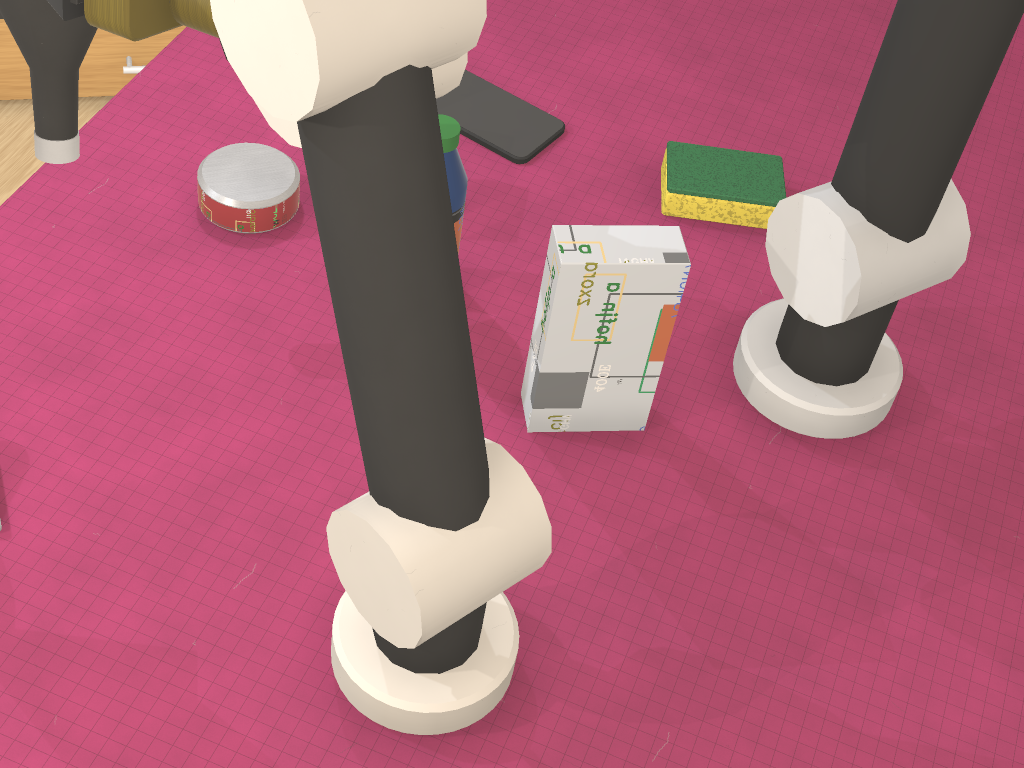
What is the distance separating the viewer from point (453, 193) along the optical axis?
1144 millimetres

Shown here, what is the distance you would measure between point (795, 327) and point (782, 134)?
1.163 ft

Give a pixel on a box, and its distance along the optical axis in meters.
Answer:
(602, 326), 1.066 meters

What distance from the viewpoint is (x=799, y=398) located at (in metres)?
1.153

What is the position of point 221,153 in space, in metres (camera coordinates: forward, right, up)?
(1.268, -0.245, 0.195)

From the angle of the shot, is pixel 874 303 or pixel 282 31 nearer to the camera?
pixel 282 31

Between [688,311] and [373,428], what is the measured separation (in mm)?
491

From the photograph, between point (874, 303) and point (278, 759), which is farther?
point (874, 303)

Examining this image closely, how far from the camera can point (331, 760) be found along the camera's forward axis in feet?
3.070

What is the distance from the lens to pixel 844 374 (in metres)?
1.159

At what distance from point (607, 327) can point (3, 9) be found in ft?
1.489

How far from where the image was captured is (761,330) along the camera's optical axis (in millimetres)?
1200

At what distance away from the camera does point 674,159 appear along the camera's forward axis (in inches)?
52.86

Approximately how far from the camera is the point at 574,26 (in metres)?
1.527

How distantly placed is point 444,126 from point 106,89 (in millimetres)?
1381

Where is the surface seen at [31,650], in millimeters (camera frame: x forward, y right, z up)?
(963, -308, -171)

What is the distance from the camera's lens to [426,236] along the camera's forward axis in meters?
0.768

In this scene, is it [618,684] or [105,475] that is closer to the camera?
[618,684]

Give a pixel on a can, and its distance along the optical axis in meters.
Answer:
(248,188), 1.242 meters
